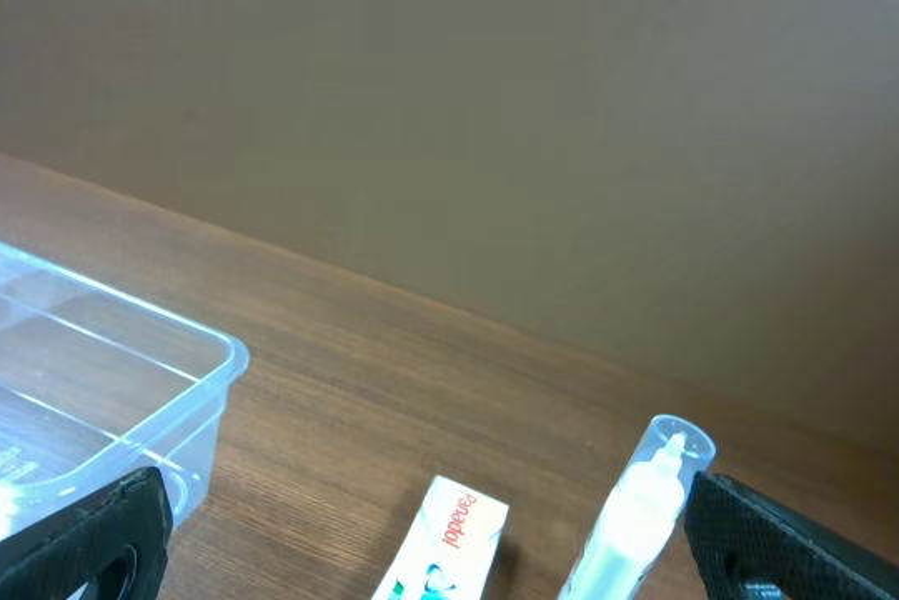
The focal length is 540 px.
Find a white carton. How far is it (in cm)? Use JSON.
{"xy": [442, 560], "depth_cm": 28.6}
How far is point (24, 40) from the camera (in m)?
0.64
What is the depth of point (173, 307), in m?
0.49
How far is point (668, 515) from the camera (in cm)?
24.4
